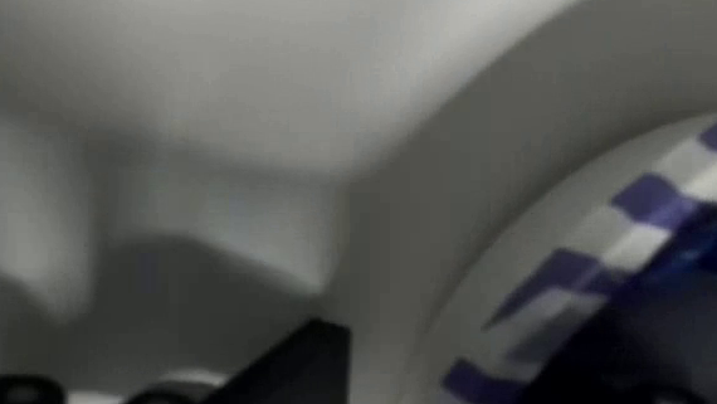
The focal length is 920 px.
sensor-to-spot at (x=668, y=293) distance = 147 millimetres.
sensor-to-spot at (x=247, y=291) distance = 145 millimetres.
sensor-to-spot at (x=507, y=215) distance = 171 millimetres.
